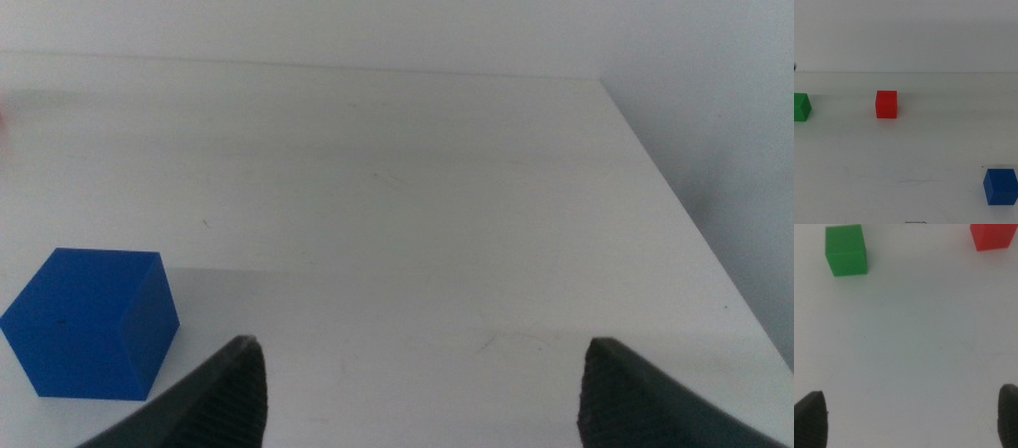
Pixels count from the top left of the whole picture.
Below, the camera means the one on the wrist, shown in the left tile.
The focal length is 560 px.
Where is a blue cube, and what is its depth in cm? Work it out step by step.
Pixel: (91, 325)
Endpoints: (87, 399), (92, 249)
Apparent size = sqrt((92 - 87)^2 + (399 - 249)^2) = 150 px
Real size ≈ 7.0 cm
Depth = focal length * real size / apparent size = 560 * 7.0 / 150 = 26.1 cm
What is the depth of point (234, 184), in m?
0.425
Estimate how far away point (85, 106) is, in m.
0.512
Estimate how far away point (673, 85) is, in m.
0.621
